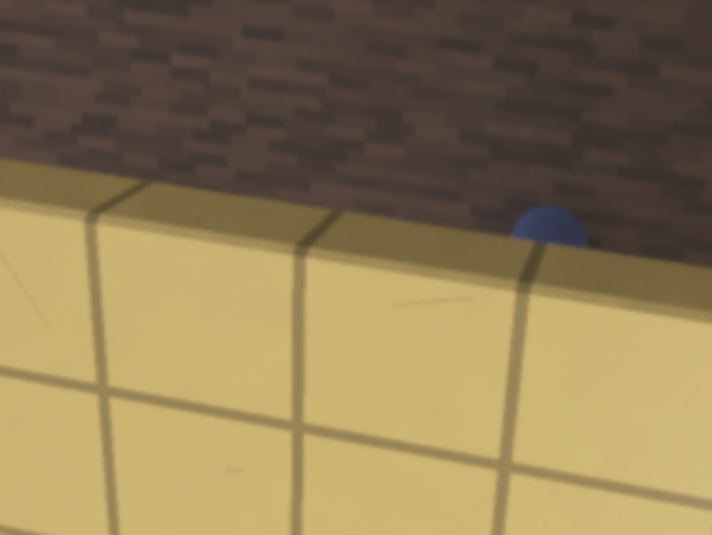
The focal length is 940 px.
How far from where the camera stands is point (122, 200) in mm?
261

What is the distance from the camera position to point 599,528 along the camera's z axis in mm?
238

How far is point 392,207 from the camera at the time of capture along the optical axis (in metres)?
1.174

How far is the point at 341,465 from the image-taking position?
10.12 inches

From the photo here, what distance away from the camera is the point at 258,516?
0.273 m

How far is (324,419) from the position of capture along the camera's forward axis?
253mm

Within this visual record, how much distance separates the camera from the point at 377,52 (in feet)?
3.611
